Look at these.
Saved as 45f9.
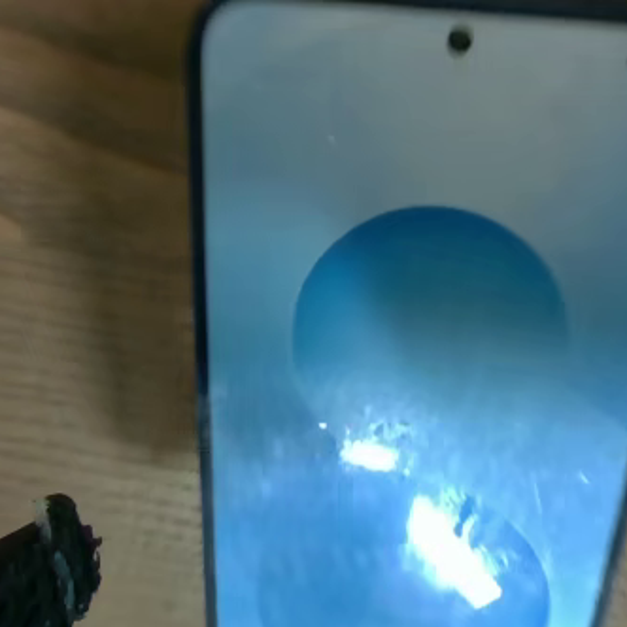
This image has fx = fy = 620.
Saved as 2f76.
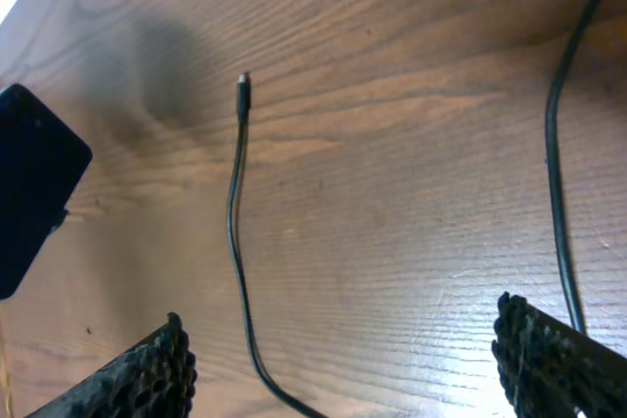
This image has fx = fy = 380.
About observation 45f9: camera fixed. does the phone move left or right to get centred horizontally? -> left
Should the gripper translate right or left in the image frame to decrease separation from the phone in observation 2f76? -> left
